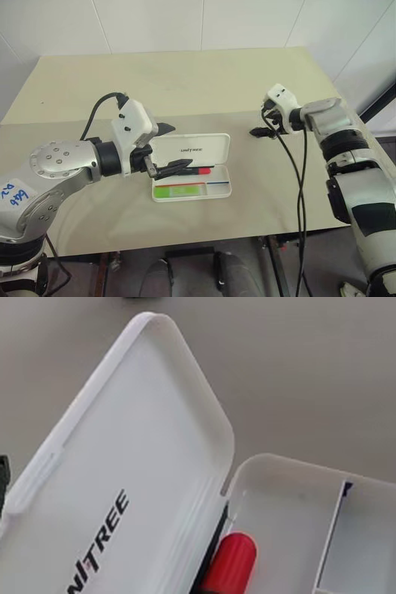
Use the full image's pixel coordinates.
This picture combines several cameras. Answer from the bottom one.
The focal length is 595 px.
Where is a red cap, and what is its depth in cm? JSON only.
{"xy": [228, 564], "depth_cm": 24.6}
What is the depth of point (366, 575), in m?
0.247
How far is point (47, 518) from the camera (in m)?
0.169
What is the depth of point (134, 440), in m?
0.209
